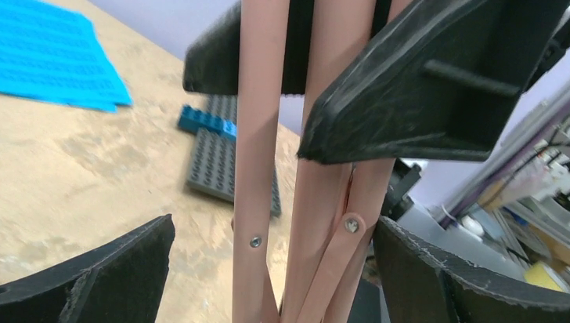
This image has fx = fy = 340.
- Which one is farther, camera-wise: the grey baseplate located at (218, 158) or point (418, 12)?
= grey baseplate located at (218, 158)
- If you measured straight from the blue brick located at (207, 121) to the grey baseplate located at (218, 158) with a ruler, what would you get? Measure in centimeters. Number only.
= 7.3
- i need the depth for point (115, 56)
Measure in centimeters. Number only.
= 57.5
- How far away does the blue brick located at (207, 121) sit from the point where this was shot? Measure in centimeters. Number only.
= 50.1
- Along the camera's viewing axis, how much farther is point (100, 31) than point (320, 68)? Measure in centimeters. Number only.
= 52.2
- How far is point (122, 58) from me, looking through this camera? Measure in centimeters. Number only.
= 58.1
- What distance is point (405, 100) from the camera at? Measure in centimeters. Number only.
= 7.8
